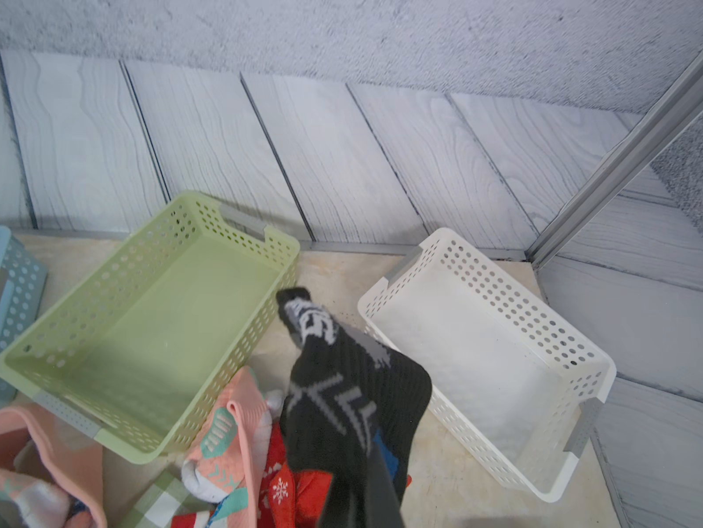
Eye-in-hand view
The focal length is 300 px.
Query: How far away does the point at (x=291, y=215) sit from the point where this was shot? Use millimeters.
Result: About 515 mm
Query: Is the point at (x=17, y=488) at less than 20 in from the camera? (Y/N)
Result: Y
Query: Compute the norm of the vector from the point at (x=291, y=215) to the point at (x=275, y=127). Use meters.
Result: About 0.142 m
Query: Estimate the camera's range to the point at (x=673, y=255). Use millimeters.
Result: About 378 mm
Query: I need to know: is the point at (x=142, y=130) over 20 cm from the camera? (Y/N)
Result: Y
